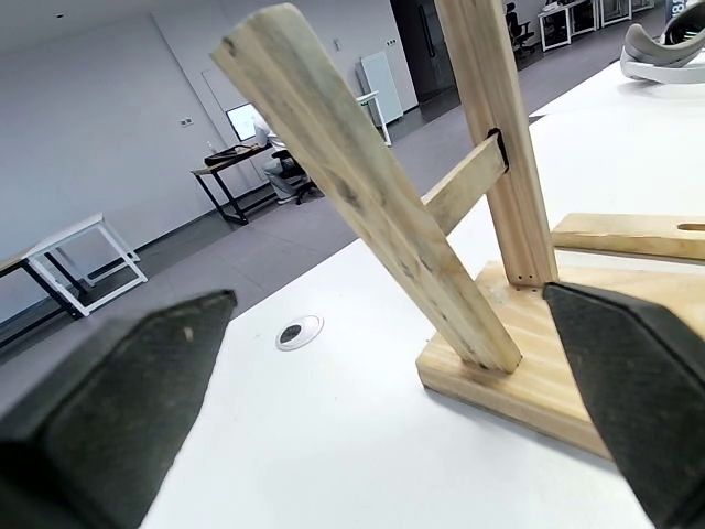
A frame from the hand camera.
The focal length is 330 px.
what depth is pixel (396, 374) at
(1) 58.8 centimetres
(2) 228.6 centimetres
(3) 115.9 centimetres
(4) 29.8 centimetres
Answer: (4) 29.8 centimetres
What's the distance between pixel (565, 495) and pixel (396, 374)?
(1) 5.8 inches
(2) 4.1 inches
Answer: (1) 5.8 inches
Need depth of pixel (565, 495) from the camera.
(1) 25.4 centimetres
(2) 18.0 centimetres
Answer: (2) 18.0 centimetres
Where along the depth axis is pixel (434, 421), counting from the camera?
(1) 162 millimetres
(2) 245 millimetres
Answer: (2) 245 millimetres
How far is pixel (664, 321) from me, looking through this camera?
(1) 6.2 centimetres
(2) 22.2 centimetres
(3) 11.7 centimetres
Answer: (1) 6.2 centimetres
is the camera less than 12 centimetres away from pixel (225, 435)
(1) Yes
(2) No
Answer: (2) No
